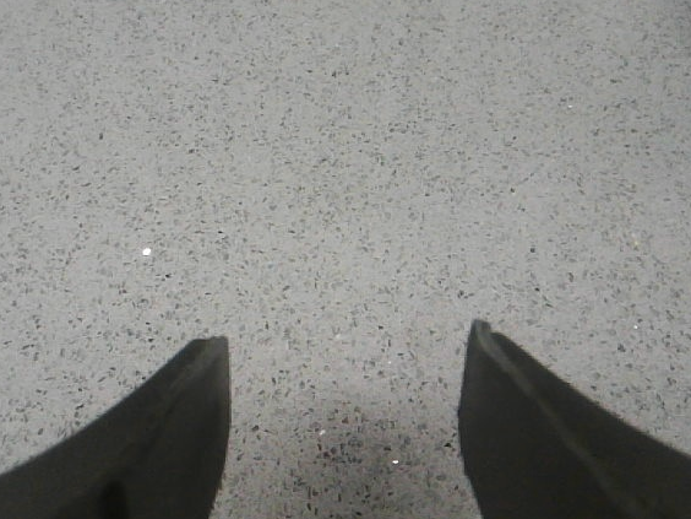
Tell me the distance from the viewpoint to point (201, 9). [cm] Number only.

35.1

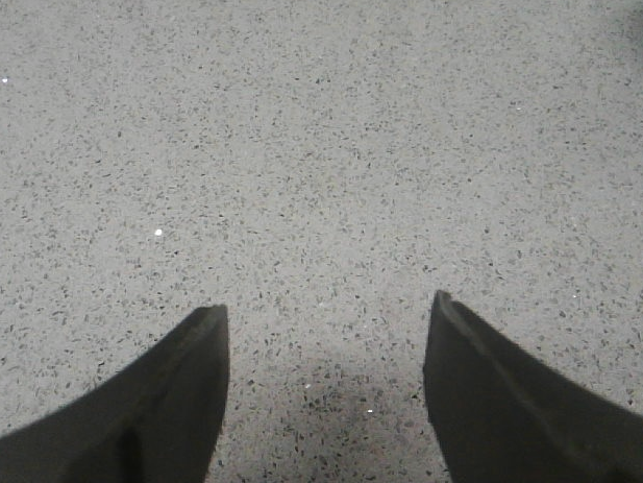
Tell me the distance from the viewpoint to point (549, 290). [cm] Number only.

25.8

